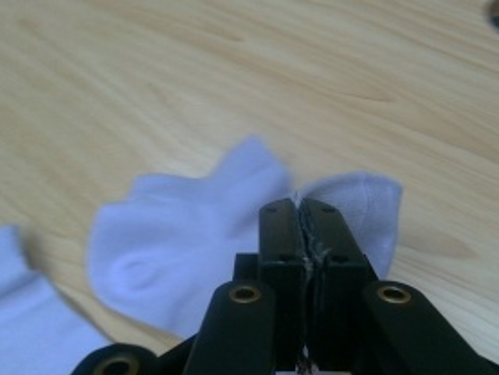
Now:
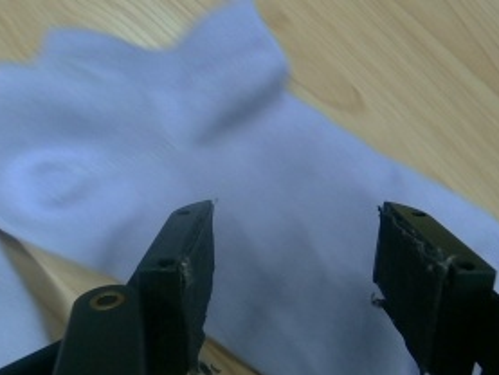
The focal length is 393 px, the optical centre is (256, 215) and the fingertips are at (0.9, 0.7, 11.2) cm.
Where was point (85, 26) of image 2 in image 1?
[156, 172]
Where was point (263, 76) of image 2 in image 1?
[271, 185]
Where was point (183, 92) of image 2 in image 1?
[216, 203]
